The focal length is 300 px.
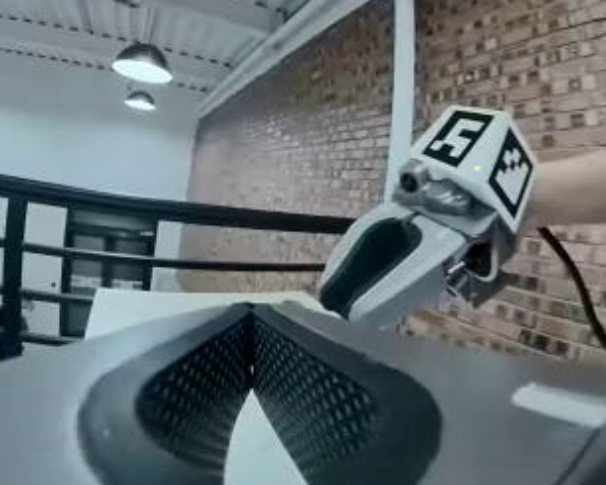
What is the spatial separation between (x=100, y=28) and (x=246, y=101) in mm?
2560

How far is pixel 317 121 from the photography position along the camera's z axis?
2054 millimetres

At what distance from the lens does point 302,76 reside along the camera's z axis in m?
2.256

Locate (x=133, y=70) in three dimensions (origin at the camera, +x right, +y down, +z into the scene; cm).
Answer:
(-139.4, -138.2, 192.7)

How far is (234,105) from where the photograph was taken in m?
3.740

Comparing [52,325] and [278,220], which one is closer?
[278,220]

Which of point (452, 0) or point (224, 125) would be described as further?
point (224, 125)

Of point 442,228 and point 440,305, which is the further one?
point 440,305

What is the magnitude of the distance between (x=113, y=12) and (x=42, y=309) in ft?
17.271

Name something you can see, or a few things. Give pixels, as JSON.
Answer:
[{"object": "brick wall", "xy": [569, 34]}]

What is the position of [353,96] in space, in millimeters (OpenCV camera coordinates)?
(343, -900, 1729)

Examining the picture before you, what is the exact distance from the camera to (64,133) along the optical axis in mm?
4072

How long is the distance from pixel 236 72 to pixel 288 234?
2.345m

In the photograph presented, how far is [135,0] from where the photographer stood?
158.1 cm

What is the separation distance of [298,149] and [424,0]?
138.1 centimetres

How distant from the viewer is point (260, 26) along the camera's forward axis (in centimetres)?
251.1

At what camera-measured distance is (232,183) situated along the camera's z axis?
3.551m

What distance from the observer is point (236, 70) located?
3.215 metres
